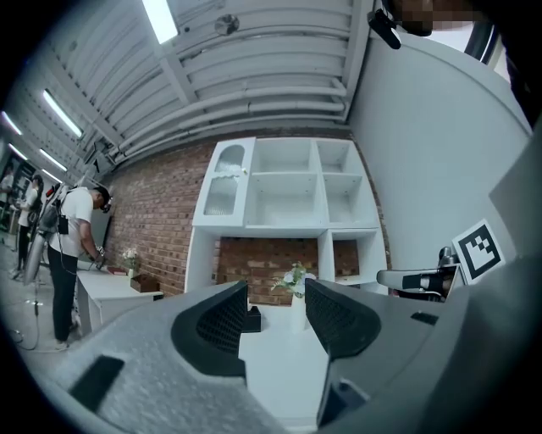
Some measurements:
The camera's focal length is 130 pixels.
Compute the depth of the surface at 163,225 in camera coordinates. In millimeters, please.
997 millimeters
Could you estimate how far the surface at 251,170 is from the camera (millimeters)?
712 millimeters
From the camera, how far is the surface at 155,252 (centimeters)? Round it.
91 centimeters
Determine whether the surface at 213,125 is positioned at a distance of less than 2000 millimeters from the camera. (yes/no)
Yes
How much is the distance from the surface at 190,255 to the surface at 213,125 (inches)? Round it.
57 inches
